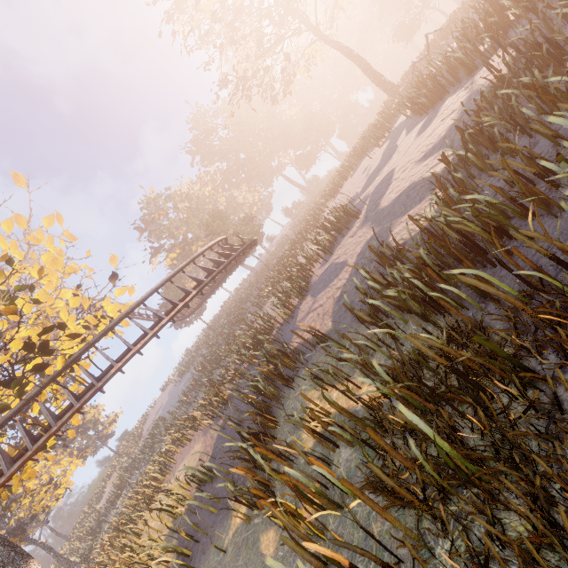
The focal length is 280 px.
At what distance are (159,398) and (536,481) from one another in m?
65.0

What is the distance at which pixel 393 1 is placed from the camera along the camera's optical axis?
131ft

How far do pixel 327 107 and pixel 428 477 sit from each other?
87.0 meters

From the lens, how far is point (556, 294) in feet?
10.9

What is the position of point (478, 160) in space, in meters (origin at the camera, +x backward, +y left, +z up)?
(-7.39, -5.07, 3.22)

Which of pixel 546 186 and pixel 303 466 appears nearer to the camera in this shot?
pixel 546 186

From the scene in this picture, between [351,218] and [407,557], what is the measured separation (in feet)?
46.6

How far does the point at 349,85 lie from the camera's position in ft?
231

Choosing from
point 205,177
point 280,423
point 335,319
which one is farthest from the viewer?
point 205,177

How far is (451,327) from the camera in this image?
443 centimetres

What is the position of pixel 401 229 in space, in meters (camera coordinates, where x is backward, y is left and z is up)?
(-9.27, -3.84, 1.78)

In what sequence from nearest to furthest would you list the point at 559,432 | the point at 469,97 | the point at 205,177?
the point at 559,432
the point at 469,97
the point at 205,177

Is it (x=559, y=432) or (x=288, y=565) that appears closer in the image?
(x=559, y=432)

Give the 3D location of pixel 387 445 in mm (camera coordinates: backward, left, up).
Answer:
(-3111, -1133, -1765)

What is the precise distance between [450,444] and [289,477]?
7.32 feet

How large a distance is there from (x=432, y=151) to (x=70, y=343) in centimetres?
1615

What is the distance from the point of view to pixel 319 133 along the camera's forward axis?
56312 mm

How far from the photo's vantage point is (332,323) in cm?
910

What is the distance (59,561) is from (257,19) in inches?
1805

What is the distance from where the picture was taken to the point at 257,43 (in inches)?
877

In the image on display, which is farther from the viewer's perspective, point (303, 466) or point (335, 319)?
point (335, 319)

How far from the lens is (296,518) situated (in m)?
5.32

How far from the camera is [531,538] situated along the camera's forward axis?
1.96 metres
